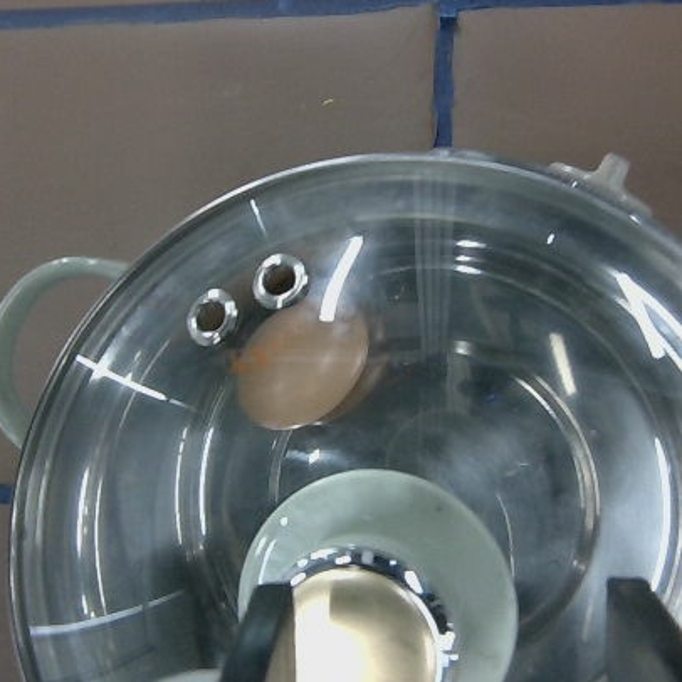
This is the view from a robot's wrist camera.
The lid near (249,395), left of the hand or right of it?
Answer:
Should be left.
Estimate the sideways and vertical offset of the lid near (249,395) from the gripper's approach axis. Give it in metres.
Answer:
Shift 0.064m to the left and 0.025m up.
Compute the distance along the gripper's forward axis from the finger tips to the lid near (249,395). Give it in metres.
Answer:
0.128m more.
